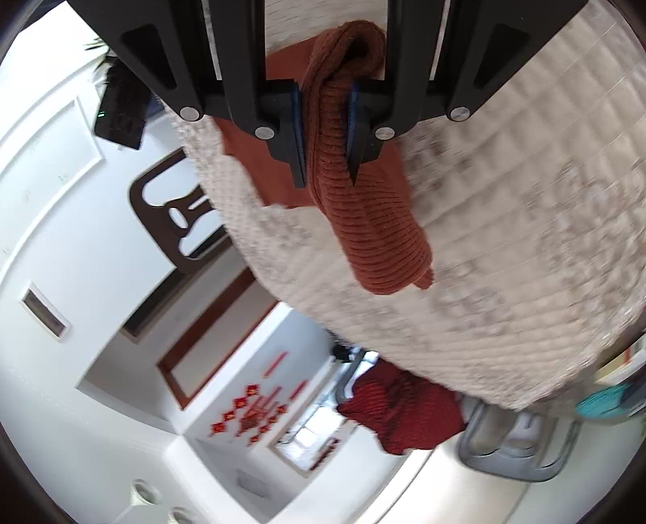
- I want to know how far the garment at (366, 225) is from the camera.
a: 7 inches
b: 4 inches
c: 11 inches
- b
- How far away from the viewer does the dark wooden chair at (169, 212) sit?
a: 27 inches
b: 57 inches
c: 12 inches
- a
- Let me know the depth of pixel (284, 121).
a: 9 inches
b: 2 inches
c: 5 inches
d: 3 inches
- d
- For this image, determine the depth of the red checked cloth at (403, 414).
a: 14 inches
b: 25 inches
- b
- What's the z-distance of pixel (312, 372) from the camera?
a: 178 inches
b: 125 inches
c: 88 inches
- b
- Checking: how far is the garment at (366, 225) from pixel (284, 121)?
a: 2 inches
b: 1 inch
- a
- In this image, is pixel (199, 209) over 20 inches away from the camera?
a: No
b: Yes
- b
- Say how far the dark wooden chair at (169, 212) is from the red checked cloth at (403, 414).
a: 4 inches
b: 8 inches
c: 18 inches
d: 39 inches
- d
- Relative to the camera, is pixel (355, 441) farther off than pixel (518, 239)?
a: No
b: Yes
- b
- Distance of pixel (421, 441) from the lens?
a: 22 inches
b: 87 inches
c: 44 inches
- a
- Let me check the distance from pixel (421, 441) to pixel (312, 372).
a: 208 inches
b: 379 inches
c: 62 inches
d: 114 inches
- d
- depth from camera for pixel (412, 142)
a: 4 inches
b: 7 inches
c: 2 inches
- b
